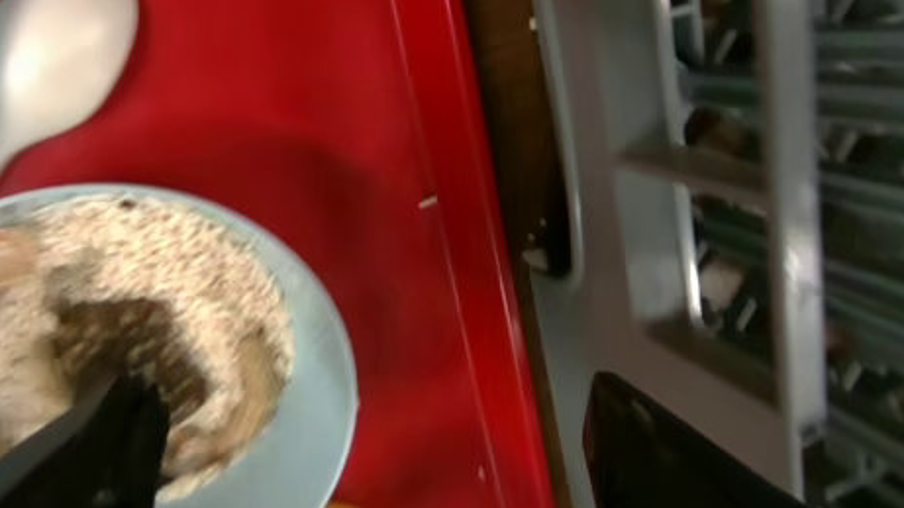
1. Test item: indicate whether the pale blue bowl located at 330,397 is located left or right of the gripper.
left
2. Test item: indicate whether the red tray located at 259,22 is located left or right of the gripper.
left
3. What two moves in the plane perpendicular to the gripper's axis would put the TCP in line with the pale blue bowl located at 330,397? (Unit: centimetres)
left: 1.2 and down: 6.5
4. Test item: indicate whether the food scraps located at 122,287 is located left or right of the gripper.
left
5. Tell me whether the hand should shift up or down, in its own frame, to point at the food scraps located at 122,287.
down
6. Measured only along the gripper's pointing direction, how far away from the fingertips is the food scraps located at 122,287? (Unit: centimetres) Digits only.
7.2
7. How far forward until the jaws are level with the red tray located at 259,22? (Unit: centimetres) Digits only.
11.1
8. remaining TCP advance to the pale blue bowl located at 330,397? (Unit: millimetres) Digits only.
67
